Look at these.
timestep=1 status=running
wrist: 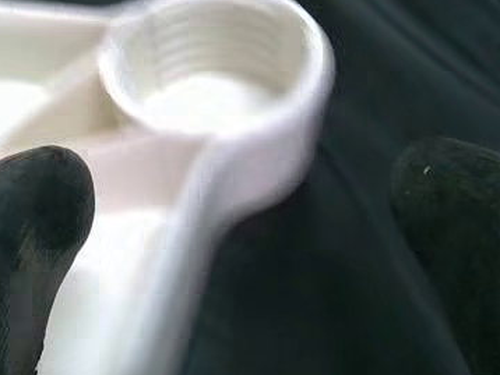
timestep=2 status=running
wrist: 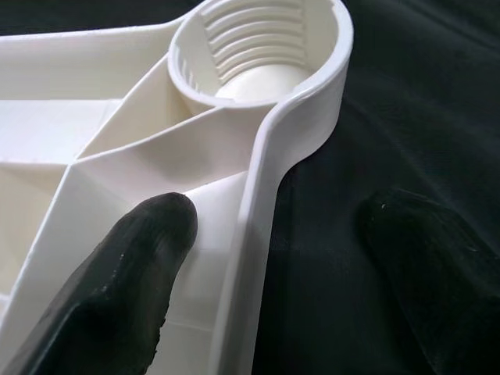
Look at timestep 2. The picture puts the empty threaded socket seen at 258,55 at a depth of 12.8 centimeters.
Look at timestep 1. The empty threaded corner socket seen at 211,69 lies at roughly 16.1 centimeters from the camera.
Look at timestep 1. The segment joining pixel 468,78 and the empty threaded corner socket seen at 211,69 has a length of 7.7 centimeters.
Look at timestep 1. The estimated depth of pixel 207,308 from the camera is 12.5 centimeters.
